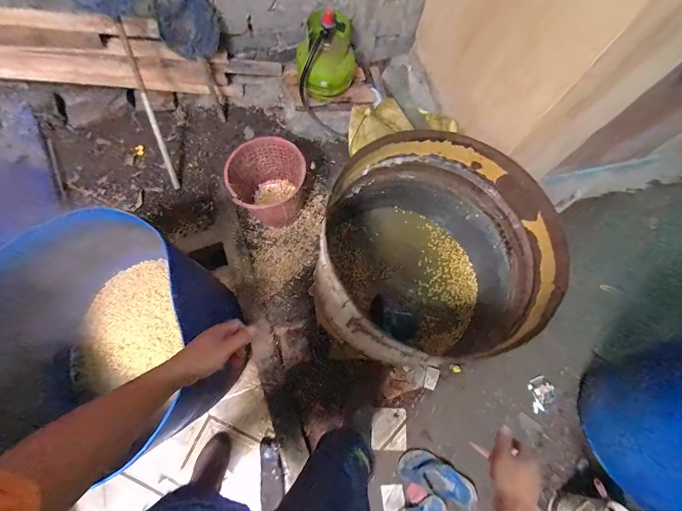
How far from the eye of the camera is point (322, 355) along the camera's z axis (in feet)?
3.802

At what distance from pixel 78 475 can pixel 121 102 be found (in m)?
1.560

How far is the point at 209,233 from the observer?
4.331ft

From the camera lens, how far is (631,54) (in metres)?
0.838

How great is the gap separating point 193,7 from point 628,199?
7.300 ft

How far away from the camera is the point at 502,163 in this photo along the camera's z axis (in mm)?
841

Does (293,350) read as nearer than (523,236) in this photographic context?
No

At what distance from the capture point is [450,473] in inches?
43.41

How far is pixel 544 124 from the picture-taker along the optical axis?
1.040 meters

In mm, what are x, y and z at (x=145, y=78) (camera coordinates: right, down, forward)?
(-841, -760, 1330)

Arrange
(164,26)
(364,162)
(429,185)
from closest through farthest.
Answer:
(364,162) < (429,185) < (164,26)

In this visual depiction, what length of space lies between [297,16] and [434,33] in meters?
0.642

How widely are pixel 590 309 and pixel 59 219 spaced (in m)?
1.986

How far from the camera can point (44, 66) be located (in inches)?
46.07

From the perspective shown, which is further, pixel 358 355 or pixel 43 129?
pixel 43 129

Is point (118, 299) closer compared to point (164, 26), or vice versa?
point (118, 299)

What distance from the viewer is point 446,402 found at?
1.208m

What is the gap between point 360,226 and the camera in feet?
3.756

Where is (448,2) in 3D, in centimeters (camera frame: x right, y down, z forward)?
(46.1, -108.3, 132.0)

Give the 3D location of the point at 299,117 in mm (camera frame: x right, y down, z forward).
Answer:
(-201, -672, 1503)

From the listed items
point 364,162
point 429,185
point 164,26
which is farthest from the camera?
point 164,26

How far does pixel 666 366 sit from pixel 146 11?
232.1 cm

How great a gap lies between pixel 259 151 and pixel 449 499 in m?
1.445
